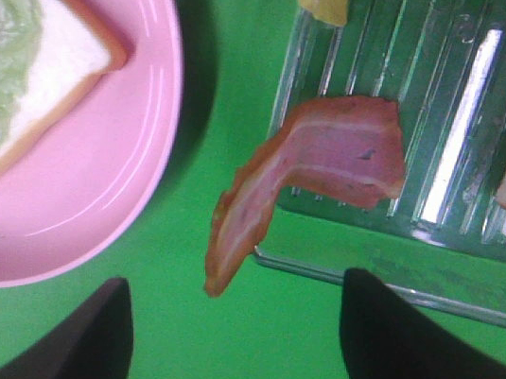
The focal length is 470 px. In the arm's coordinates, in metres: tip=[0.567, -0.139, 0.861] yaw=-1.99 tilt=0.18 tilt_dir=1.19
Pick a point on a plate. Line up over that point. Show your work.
Plate: pixel (74, 193)
Going straight down, the gripper lands at: (247, 242)
Offset right in the picture: about -0.093 m
Offset up in the picture: about -0.016 m, after correcting for the viewing angle (in raw pixels, the point is above the landing spot)
Picture right, in the arm's axes = (cos(yaw), sin(yaw)) = (cos(-1.99), sin(-1.99)) = (-0.407, -0.913)
Picture up, in the arm's axes = (-sin(yaw), cos(yaw)) = (0.913, -0.407)
Move = offset right * picture right + offset up * picture up = -0.093 * (-0.407, -0.913) + (-0.016) * (0.913, -0.407) = (0.023, 0.091) m
New position = tip + move = (0.567, -0.139) + (0.023, 0.091) = (0.590, -0.048) m
Length of the move = sqrt(0.023^2 + 0.091^2) = 0.094 m
Lined up before moving (within 0.02 m)? 0.094 >= 0.02, so no
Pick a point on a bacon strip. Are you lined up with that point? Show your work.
Bacon strip: pixel (335, 149)
Going straight down, the gripper lands at: (247, 242)
Offset right in the picture: about 0.029 m
Offset up in the picture: about 0.017 m
Picture right, in the arm's axes = (cos(yaw), sin(yaw)) = (cos(-1.99), sin(-1.99)) = (-0.407, -0.913)
Picture up, in the arm's axes = (-sin(yaw), cos(yaw)) = (0.913, -0.407)
Move = offset right * picture right + offset up * picture up = 0.029 * (-0.407, -0.913) + 0.017 * (0.913, -0.407) = (0.004, -0.033) m
New position = tip + move = (0.567, -0.139) + (0.004, -0.033) = (0.571, -0.172) m
Length of the move = sqrt(0.004^2 + (-0.033)^2) = 0.033 m
Lined up (within 0.02 m)? 0.033 >= 0.02, so no
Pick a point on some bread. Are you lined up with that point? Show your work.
Bread: pixel (80, 50)
Going straight down, the gripper lands at: (247, 242)
Offset right in the picture: about -0.078 m
Offset up in the picture: about 0.053 m
Picture right, in the arm's axes = (cos(yaw), sin(yaw)) = (cos(-1.99), sin(-1.99)) = (-0.407, -0.913)
Picture up, in the arm's axes = (-sin(yaw), cos(yaw)) = (0.913, -0.407)
Move = offset right * picture right + offset up * picture up = -0.078 * (-0.407, -0.913) + 0.053 * (0.913, -0.407) = (0.080, 0.050) m
New position = tip + move = (0.567, -0.139) + (0.080, 0.050) = (0.647, -0.089) m
Length of the move = sqrt(0.080^2 + 0.050^2) = 0.094 m
Lined up (within 0.02 m)? 0.094 >= 0.02, so no
